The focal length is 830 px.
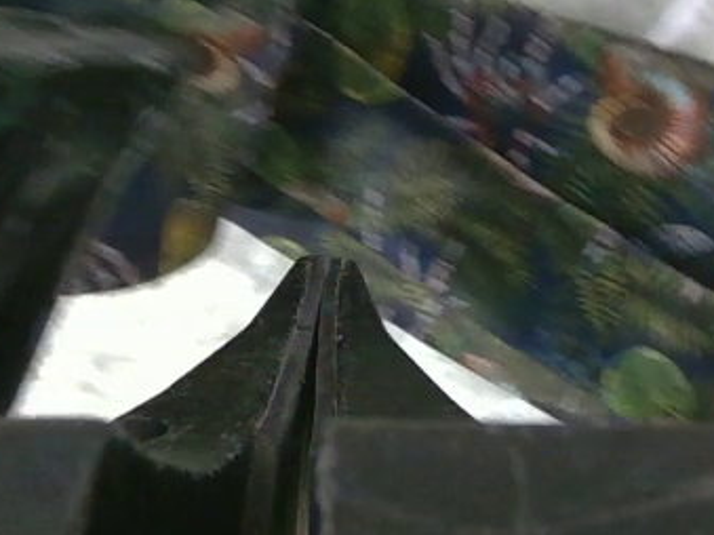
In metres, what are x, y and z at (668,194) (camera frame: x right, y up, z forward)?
(0.055, 0.013, 0.145)

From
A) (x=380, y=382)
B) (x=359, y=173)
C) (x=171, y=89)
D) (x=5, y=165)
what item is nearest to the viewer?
(x=380, y=382)

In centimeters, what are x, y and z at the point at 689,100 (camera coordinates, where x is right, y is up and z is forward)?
(5.7, 2.9, 13.9)

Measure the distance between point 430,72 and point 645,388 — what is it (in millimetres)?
70

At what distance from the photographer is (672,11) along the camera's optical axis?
14.0 cm

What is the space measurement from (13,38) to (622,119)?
10.0 cm

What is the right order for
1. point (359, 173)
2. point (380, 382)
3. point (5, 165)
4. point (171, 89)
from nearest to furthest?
1. point (380, 382)
2. point (5, 165)
3. point (171, 89)
4. point (359, 173)

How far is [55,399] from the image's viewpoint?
0.841 ft

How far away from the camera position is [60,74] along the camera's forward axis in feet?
0.366

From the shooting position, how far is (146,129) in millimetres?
138

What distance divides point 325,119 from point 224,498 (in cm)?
12.9

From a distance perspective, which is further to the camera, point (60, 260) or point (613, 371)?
point (613, 371)

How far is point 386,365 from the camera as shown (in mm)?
97

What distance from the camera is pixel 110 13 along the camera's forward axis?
0.404ft

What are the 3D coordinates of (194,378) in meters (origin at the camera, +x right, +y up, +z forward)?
(-0.018, -0.012, 0.093)

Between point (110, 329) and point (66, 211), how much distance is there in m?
0.113

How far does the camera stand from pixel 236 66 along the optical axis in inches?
6.00

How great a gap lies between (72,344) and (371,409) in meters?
0.181

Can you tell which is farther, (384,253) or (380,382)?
(384,253)

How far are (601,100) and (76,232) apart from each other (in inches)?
3.64

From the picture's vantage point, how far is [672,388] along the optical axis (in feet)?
0.487

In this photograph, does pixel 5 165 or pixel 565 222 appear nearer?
pixel 5 165

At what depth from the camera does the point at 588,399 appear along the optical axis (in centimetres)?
15.8
